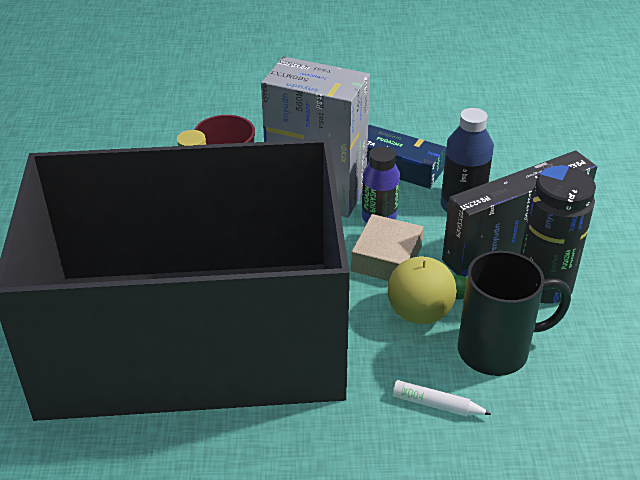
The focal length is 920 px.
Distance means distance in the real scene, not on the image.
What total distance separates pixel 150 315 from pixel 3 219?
0.396 m

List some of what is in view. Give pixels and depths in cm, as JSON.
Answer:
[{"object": "mug", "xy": [501, 322], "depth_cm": 86.4}]

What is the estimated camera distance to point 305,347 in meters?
0.836

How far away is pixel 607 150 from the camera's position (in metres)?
1.205

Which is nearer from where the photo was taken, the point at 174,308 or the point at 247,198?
the point at 174,308

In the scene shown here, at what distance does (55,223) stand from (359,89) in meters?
0.358

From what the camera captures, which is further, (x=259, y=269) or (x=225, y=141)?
(x=225, y=141)

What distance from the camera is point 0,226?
109.0cm

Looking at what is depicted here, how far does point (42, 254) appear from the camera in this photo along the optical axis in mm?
920

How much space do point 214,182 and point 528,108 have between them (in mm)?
537

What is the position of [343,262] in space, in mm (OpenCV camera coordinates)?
(20, 19, 788)

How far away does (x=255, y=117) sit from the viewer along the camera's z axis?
126.6 centimetres

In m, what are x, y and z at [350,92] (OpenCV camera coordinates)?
(0.034, -0.162, 1.005)

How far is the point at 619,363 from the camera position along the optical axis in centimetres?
92.5

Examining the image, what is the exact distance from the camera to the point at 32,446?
2.789ft

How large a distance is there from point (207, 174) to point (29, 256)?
0.635 ft

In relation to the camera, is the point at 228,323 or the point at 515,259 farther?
the point at 515,259

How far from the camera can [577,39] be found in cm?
143.0
